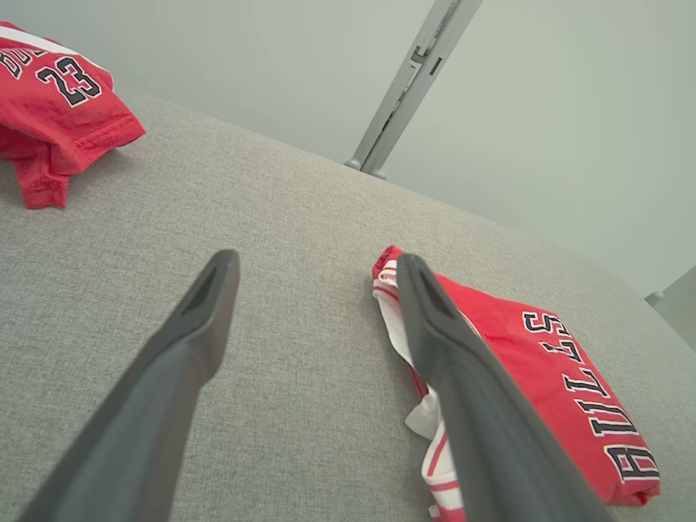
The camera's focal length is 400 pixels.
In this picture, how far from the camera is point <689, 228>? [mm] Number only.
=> 1120
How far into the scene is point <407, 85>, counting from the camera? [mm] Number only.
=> 803
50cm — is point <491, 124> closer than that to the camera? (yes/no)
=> no
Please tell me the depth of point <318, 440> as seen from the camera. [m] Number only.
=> 0.227
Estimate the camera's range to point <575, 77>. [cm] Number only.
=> 82.3
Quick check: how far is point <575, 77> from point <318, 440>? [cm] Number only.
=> 90.0
